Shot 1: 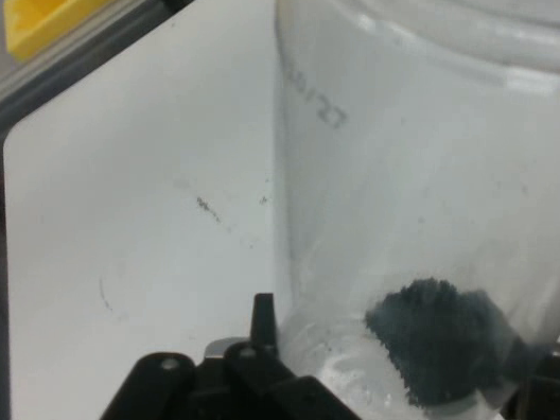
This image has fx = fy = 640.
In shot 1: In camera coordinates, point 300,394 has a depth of 111mm.
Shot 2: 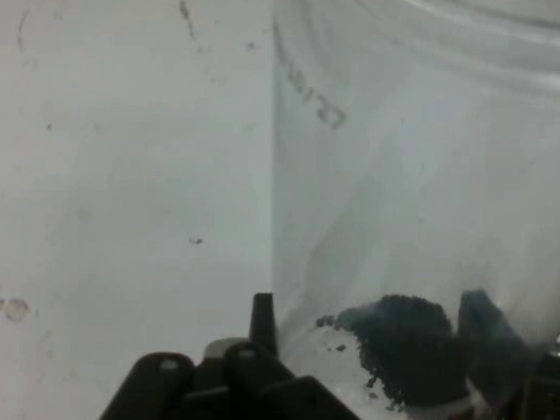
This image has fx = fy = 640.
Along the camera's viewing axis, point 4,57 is 438mm out.
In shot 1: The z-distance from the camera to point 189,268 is 517mm.
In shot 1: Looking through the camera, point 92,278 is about 562mm away.
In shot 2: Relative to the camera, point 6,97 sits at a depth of 419mm.
